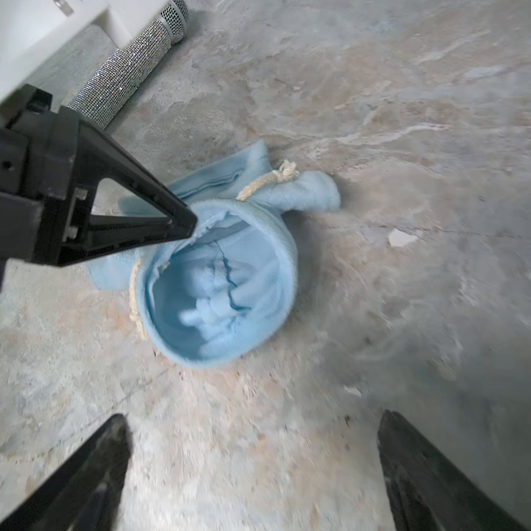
Counting only the direction the gripper points, the garment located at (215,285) is ahead of the jaw tips by 119 mm.
The left/right gap between the gripper fingers and the garment measures 24 mm left.
